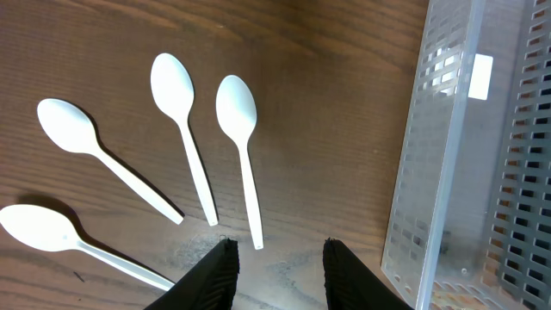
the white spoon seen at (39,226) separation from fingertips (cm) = 26.7
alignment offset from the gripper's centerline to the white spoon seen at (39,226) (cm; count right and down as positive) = -21.6, 9.6
